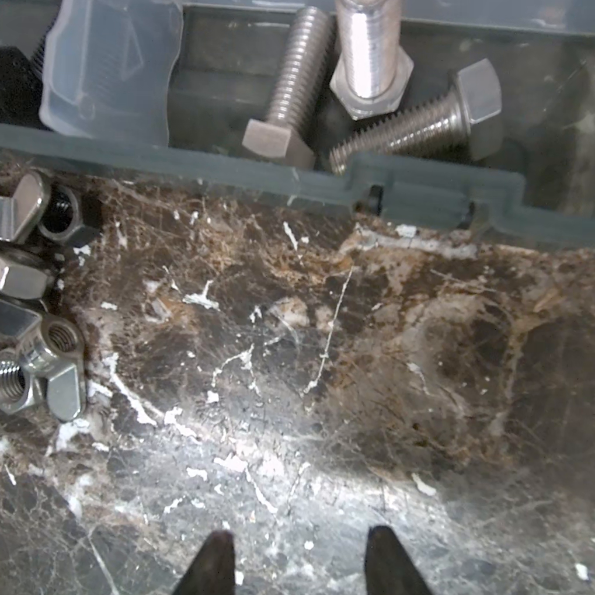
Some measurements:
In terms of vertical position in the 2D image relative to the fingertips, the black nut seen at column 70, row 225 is further up.
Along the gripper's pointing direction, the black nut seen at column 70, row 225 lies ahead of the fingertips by 9.1 cm.
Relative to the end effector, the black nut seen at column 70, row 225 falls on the left.
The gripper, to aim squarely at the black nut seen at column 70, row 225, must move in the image up.
